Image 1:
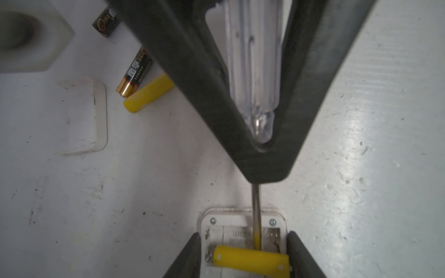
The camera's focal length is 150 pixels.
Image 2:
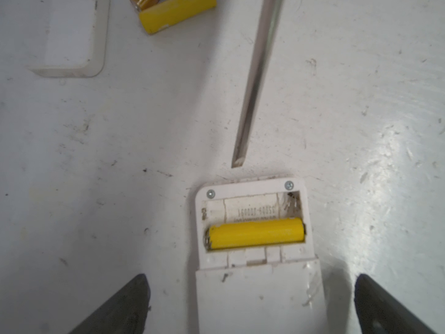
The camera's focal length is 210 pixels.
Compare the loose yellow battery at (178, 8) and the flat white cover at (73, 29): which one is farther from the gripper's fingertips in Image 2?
the flat white cover
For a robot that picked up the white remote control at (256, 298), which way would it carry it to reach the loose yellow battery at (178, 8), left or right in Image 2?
left
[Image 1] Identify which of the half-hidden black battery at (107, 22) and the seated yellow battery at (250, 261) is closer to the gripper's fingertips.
the seated yellow battery
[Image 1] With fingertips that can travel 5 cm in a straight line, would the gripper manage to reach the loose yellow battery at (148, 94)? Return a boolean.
false
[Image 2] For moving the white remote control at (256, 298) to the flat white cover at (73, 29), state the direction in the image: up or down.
up
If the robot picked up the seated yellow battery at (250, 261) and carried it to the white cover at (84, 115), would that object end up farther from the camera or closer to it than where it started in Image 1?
farther
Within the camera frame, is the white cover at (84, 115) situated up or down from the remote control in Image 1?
up
